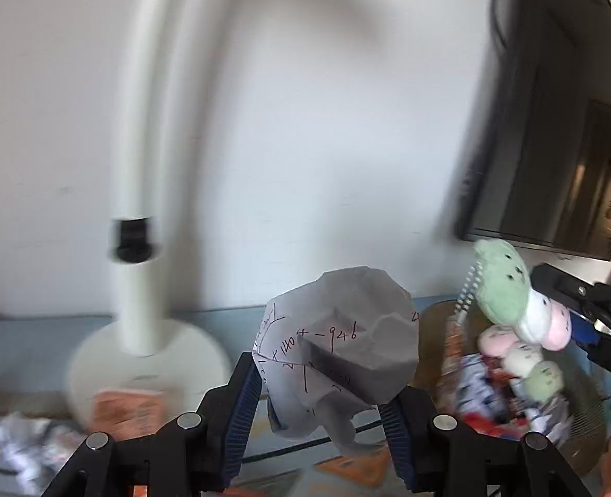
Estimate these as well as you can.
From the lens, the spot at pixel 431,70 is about 31.7 cm away.
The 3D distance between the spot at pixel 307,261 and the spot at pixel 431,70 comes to 28.1 cm.
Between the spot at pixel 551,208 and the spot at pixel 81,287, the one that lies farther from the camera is the spot at pixel 551,208.
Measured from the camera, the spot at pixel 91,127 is 24.0 cm away.
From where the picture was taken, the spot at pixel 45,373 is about 23.1 cm away.
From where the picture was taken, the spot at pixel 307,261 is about 38.3 cm away.
